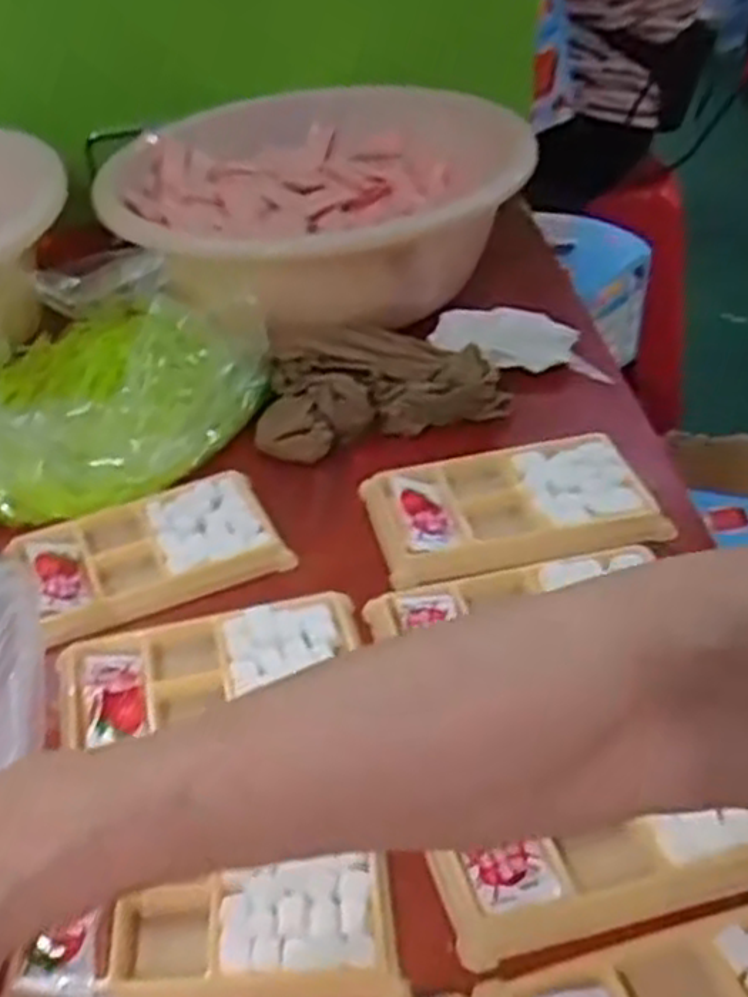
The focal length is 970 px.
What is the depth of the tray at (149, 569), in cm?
49.6
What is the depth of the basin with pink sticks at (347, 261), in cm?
66.2
